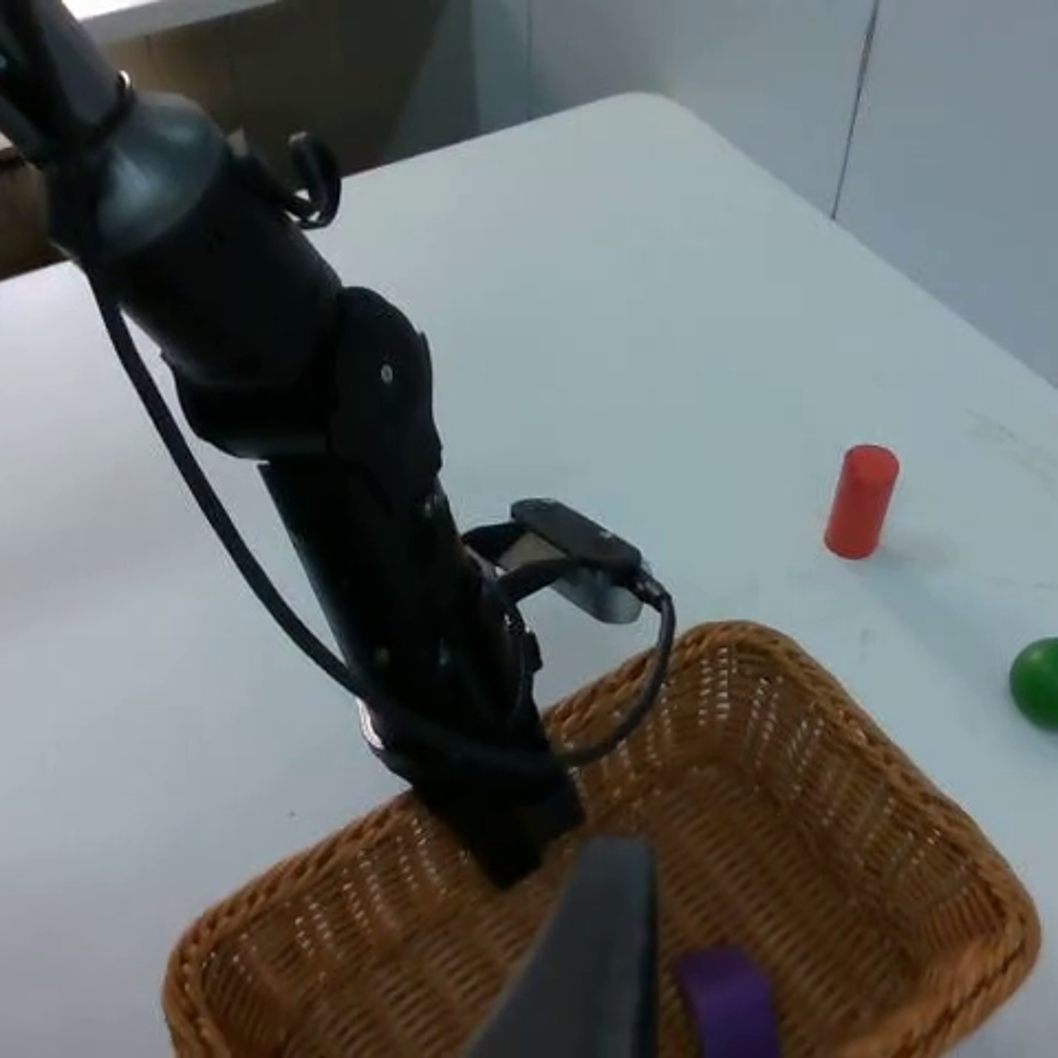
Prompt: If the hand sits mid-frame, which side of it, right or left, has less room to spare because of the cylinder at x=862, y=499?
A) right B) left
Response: A)

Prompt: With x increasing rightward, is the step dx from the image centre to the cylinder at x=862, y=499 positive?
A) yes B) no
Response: A)

